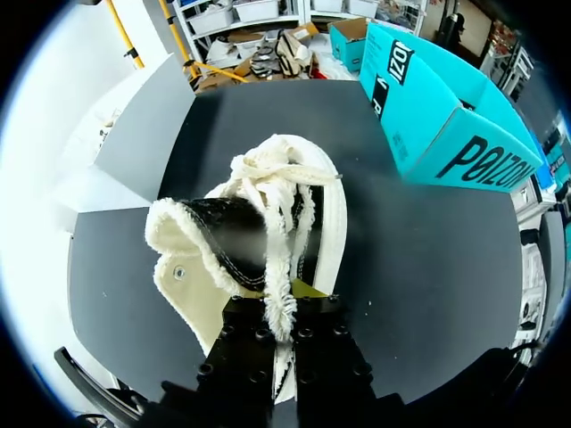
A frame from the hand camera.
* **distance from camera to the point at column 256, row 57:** 117.3 cm
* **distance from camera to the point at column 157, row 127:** 24.6 cm
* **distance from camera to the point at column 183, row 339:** 18.4 cm
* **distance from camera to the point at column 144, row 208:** 25.9 cm
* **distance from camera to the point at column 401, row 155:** 22.6 cm
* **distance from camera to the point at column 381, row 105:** 25.7 cm
